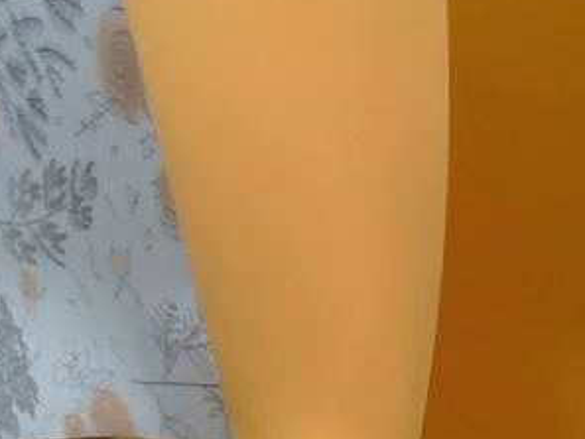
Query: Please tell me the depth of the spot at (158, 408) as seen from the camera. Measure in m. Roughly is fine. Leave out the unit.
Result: 0.25
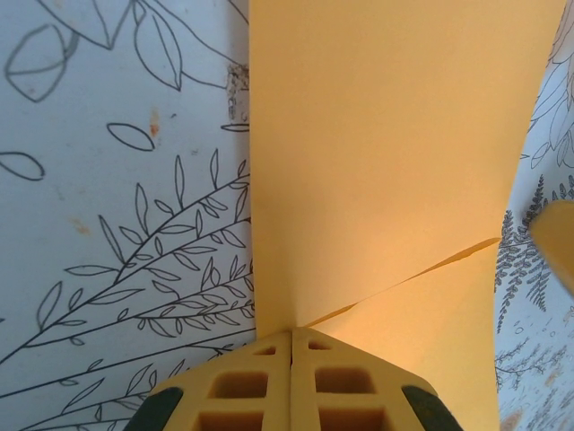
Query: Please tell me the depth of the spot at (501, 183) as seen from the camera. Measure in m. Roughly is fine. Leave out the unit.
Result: 0.12
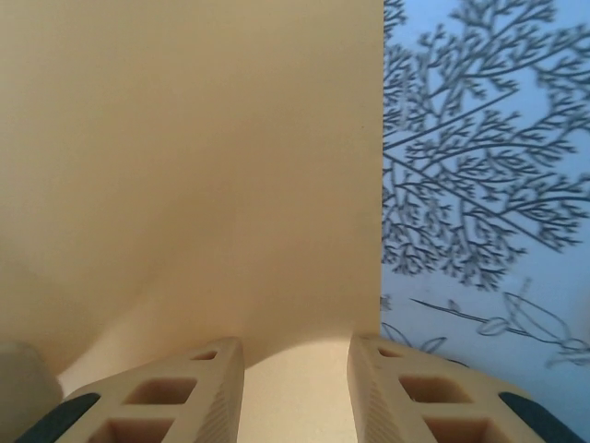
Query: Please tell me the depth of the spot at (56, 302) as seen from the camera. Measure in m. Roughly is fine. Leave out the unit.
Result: 0.11
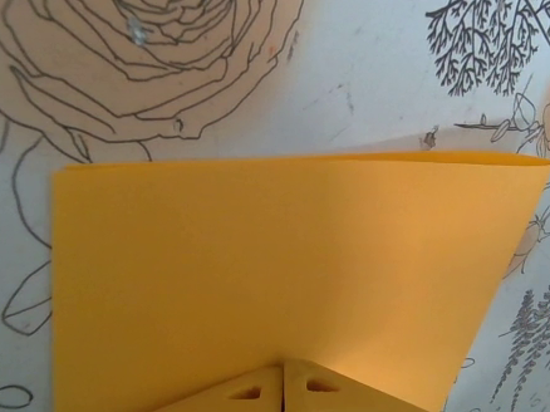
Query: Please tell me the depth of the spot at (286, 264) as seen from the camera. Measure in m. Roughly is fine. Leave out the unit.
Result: 0.08
